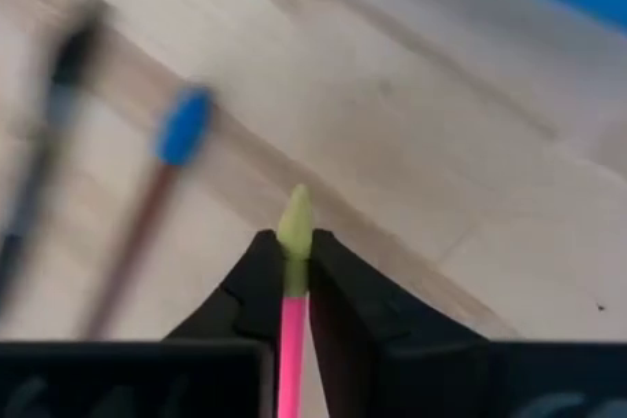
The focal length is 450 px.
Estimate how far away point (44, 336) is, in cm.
16.9
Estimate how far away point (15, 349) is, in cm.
3.5
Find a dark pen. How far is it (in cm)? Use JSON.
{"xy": [79, 44], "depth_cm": 14.1}
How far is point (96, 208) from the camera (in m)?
0.151
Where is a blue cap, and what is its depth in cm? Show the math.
Location: (186, 127)
Endpoints: (170, 164), (202, 86)
Span in the image = √((202 − 170)² + (164 − 86)²) = 84 px
True span ≈ 2.5 cm
Distance = focal length × true span / span in the image = 450 × 2.5 / 84 = 13.4 cm
